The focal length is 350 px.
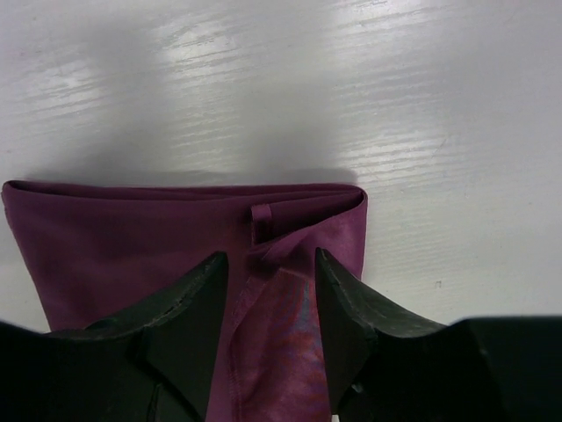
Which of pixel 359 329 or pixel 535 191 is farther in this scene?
pixel 535 191

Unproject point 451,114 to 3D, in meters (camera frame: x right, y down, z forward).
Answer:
(0.076, -0.044, 0.154)

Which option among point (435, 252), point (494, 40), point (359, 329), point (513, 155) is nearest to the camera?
point (359, 329)

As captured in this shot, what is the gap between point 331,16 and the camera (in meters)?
0.138

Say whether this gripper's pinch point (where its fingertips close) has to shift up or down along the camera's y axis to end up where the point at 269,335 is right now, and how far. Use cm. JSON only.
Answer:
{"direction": "down", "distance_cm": 5.2}

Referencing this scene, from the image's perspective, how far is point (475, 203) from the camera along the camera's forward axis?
0.174 metres

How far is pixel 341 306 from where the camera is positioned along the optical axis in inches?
3.52

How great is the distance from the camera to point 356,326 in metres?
0.072

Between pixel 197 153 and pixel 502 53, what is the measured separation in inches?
5.48

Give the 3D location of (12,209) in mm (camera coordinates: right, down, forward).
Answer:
(-137, -2, 174)

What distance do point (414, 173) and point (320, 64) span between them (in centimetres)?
6.8

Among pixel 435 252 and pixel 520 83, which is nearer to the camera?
pixel 520 83

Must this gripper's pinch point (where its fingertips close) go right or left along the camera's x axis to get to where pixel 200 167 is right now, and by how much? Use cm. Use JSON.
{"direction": "left", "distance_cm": 3.4}

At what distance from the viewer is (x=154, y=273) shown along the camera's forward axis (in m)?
0.192

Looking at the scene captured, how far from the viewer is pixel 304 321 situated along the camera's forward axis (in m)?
0.196

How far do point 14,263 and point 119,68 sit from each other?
0.437 ft

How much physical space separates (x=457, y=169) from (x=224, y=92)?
0.377ft

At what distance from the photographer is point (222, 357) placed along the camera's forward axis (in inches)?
8.29

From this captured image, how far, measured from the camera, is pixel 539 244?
0.185 metres

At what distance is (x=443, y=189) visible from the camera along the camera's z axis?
0.561 feet

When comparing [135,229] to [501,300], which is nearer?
[135,229]

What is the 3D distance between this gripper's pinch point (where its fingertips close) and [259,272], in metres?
0.034

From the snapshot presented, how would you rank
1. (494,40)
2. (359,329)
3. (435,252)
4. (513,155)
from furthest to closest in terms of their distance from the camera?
(435,252)
(513,155)
(494,40)
(359,329)

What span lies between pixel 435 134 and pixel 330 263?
82 millimetres

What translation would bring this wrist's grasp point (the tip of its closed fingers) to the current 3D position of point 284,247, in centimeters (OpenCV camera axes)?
(0.6, -0.3, 2.2)

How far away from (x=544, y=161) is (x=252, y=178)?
0.140m

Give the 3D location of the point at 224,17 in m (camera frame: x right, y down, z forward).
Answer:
(-0.023, -0.079, 0.138)
